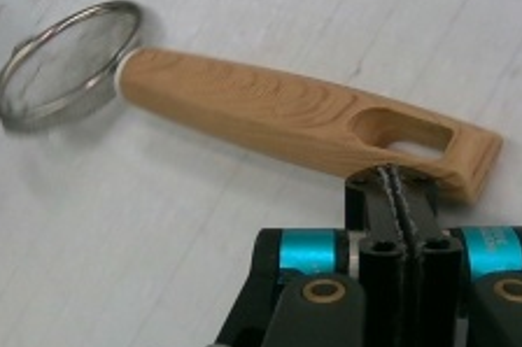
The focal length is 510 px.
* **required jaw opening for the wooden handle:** 0.8 in
